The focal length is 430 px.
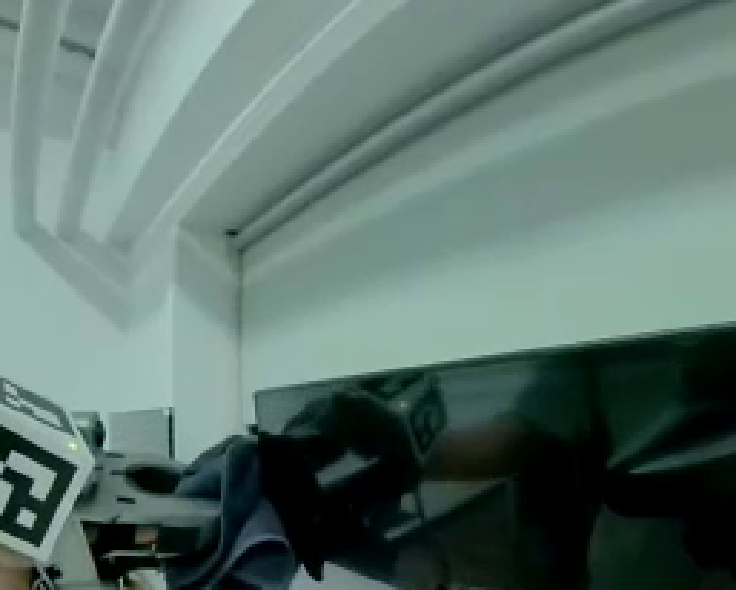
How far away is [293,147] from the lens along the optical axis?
1022 millimetres

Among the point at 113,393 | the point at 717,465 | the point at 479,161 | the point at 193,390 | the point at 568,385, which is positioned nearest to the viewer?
the point at 717,465

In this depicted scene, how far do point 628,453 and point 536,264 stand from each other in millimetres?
541

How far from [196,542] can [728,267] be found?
1.945 ft

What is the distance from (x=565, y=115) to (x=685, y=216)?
0.841 feet

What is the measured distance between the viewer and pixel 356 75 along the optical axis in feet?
2.629

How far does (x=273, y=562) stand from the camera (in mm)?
256

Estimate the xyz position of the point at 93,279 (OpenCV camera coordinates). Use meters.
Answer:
(-1.262, -0.109, 1.905)

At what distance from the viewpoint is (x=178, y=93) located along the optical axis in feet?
3.691

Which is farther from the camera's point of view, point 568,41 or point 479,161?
point 479,161

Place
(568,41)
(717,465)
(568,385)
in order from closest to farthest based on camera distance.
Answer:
1. (717,465)
2. (568,385)
3. (568,41)

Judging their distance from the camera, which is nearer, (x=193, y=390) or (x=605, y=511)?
(x=605, y=511)

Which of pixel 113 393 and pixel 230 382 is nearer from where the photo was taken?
pixel 230 382

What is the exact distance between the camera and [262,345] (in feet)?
4.207

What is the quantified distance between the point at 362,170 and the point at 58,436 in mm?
898

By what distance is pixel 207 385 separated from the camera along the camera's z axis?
1.313 meters

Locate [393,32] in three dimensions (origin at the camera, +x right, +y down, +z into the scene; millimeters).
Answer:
(31, -441, 699)

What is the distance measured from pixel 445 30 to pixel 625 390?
74.0cm

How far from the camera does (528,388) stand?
14.3 centimetres

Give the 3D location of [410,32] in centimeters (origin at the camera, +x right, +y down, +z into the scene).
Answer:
(5.9, -44.1, 69.5)

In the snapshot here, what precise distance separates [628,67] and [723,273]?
0.344m

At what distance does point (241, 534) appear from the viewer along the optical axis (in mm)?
258

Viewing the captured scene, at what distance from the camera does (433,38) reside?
70.5 centimetres
